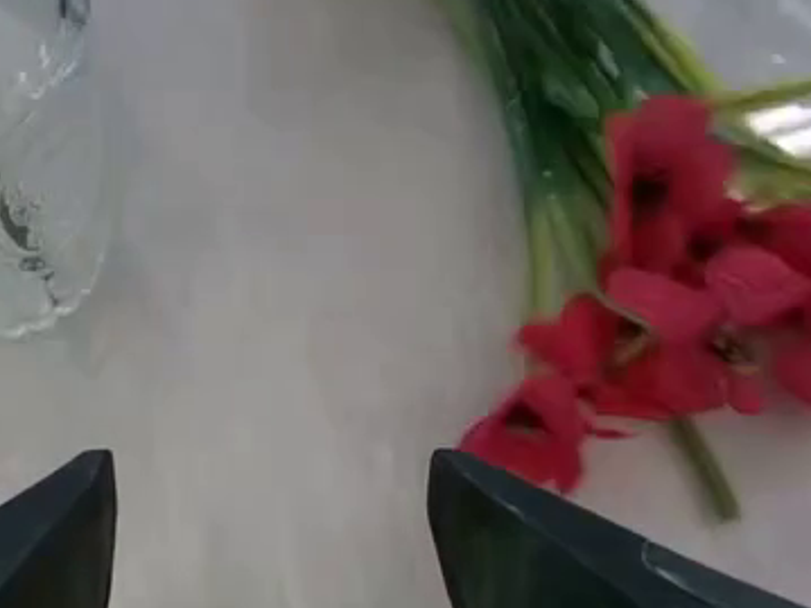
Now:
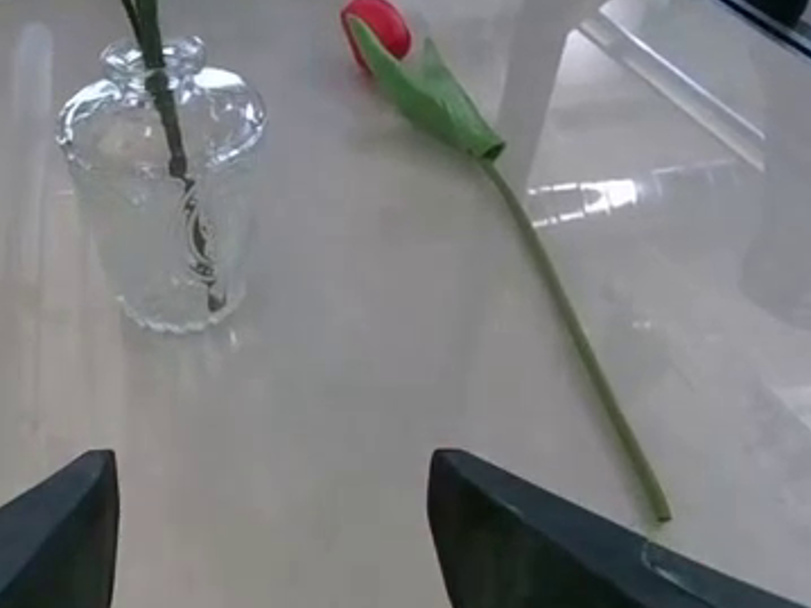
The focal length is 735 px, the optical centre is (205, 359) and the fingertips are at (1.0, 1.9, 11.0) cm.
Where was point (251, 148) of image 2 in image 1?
[78, 68]
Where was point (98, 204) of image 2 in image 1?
out of view
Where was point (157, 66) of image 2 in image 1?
out of view
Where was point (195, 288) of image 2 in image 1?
[25, 284]
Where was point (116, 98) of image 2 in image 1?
out of view
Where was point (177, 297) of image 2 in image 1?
[1, 298]
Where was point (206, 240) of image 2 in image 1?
[27, 227]
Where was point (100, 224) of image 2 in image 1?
out of view
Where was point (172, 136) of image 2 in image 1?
out of view
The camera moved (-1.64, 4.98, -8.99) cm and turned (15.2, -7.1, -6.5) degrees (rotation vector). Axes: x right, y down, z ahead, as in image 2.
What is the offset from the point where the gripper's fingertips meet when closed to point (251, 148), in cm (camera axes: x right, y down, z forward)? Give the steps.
Same point in image 1: (78, 68)
Lens distortion: small
With the camera's turn undone = (78, 68) rotated by (-15.2, 7.1, 6.5) degrees = (196, 272)
Parallax in y = 272 - 148 = 124 px
Pixels from centre = 272 - 359 = -87 px
Depth = (focal length × move down - pixels from centre × move ahead) / parallax = (735 × 4.98 - (-87) × (-8.99)) / 124 = (3660.3 - 782.13) / 124 = 2878.17 / 124 = 23.2 cm
Right of the camera = (x - centre x) × depth / focal length = (251 - 205) × 23.2 / 735 = 1.5 cm
Down from the camera = (y - centre y) × depth / focal length = (148 - 359) × 23.2 / 735 = -6.7 cm
Offset = (right, down, depth) - fingertips = (1.5, -6.7, 23.2) - (1.0, 1.9, 11.0) = (0.5, -8.6, 12.2) cm
Would the fingertips close on that exact spot? no
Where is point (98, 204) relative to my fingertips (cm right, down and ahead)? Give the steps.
Same point in image 1: out of view, so can't triangulate
Depth by eye ≈ 23.5 cm
Right of the camera = (x - centre x) × depth / focal length = (98 - 205) × 23.5 / 735 = -3.4 cm
Down from the camera = (y - centre y) × depth / focal length = (204 - 359) × 23.5 / 735 = -5.0 cm
Offset = (right, down, depth) - fingertips = (-3.4, -5.0, 23.5) - (1.0, 1.9, 11.0) = (-4.4, -6.9, 12.5) cm
Would the fingertips close on that exact spot? no
